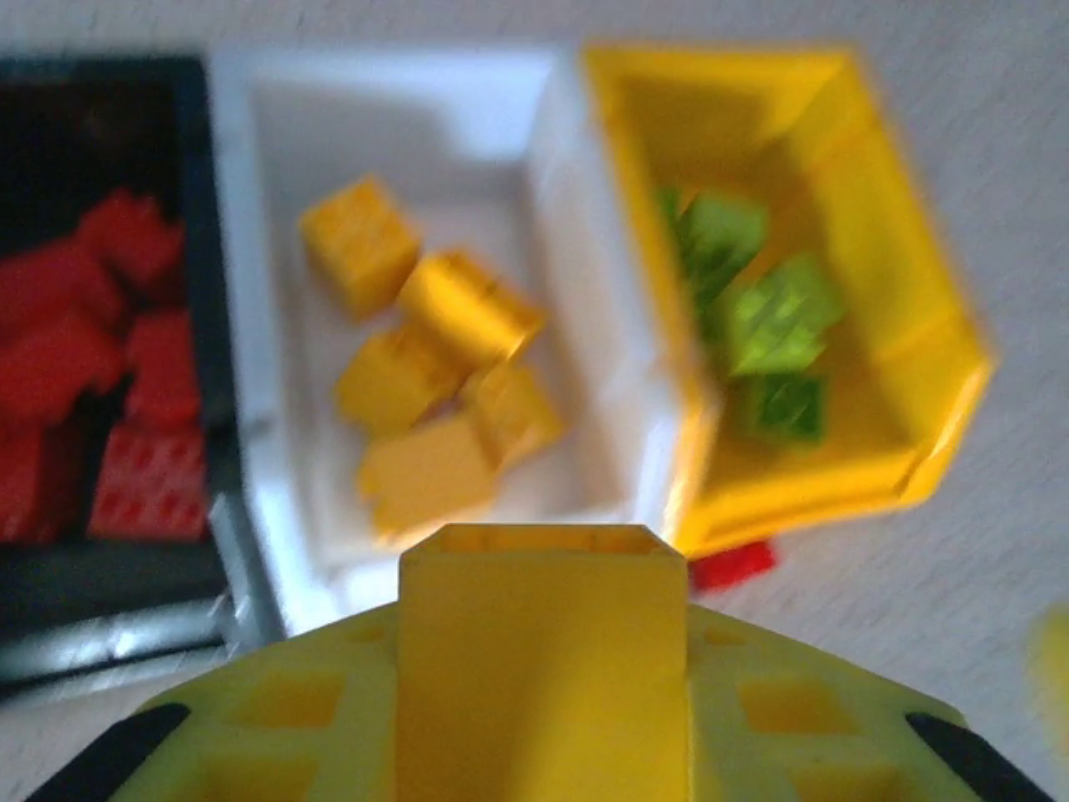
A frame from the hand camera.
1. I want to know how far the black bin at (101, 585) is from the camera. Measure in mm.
214 mm.
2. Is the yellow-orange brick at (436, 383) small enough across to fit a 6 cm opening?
Yes.
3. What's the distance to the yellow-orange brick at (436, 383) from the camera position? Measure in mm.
235 mm.
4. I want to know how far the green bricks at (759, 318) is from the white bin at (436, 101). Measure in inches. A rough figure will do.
6 in.
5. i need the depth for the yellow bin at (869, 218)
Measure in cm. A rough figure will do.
26 cm.
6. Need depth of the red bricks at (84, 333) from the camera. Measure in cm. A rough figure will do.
19 cm.
